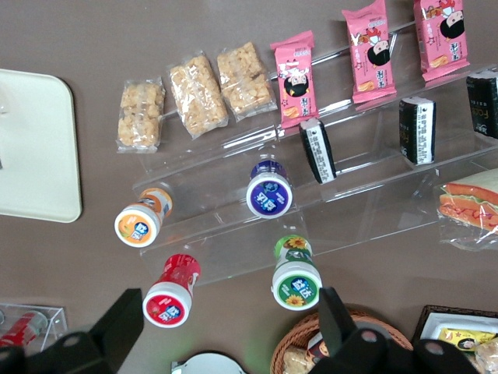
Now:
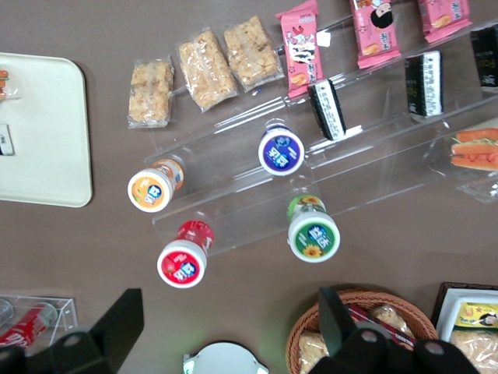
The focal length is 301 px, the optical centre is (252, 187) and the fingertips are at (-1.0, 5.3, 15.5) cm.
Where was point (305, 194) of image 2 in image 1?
[292, 234]
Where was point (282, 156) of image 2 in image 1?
[269, 201]
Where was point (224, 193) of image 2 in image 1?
[212, 229]
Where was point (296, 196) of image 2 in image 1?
[283, 236]
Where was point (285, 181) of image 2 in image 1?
[272, 221]
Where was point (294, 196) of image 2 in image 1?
[281, 235]
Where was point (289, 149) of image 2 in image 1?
[277, 195]
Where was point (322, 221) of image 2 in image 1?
[305, 275]
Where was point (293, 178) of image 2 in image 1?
[281, 218]
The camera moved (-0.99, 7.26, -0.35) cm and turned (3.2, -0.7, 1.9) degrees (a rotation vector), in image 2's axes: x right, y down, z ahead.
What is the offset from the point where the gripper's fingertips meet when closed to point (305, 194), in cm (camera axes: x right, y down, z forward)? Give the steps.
In image 1: (292, 234)
Lens distortion: small
With the camera's turn undone = (292, 234) rotated by (-3.2, 0.7, -1.9) degrees = (298, 250)
Shift in y = 250 - 194 = 56 px
Pixels from centre = 250 - 187 = 63 px
Depth = (focal length · move down - pixels from centre · move ahead) / shift = (301 · 7.26 - 63 · (-0.35)) / 56 = (2185.26 - (-22.05)) / 56 = 2207.31 / 56 = 39.4 cm
Right of the camera = (x - centre x) · depth / focal length = (305 - 252) · 39.4 / 301 = 6.9 cm
Down from the camera = (y - centre y) · depth / focal length = (194 - 187) · 39.4 / 301 = 0.9 cm
From the fingertips = (right, down, depth) - fingertips = (6.9, 0.9, 39.4) - (-1.0, 5.3, 15.5) = (7.9, -4.4, 23.9) cm
Between the fingers? no
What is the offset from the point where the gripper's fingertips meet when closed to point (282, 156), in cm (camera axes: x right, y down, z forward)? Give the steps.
In image 1: (269, 201)
Lens distortion: small
With the camera's turn undone = (269, 201) rotated by (-3.2, 0.7, -1.9) degrees = (274, 217)
Shift in y = 217 - 156 = 61 px
Pixels from centre = 217 - 187 = 30 px
Depth = (focal length · move down - pixels from centre · move ahead) / shift = (301 · 7.26 - 30 · (-0.35)) / 61 = (2185.26 - (-10.5)) / 61 = 2195.76 / 61 = 36.0 cm
Right of the camera = (x - centre x) · depth / focal length = (282 - 252) · 36.0 / 301 = 3.6 cm
Down from the camera = (y - centre y) · depth / focal length = (156 - 187) · 36.0 / 301 = -3.7 cm
From the fingertips = (right, down, depth) - fingertips = (3.6, -3.7, 36.0) - (-1.0, 5.3, 15.5) = (4.6, -9.0, 20.5) cm
Between the fingers? no
